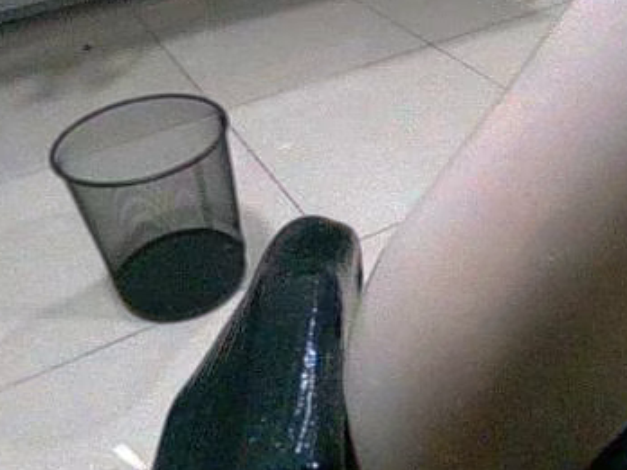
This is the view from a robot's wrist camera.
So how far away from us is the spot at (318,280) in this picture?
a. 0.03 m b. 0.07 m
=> b.
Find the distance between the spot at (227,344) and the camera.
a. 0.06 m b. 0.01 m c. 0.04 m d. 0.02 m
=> a.
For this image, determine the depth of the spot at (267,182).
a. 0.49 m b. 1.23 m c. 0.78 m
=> b.
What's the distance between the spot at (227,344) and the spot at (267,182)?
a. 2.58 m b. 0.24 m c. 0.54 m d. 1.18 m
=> d.
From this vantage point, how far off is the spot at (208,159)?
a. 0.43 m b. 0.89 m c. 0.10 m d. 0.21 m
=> b.
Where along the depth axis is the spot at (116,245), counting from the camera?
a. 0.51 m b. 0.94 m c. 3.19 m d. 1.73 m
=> b.
